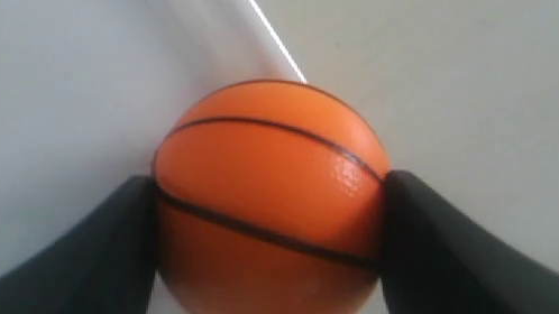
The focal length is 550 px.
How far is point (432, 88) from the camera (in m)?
0.175
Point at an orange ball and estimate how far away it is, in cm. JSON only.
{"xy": [267, 212], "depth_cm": 10.3}
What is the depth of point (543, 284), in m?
0.074
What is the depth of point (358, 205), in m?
0.108
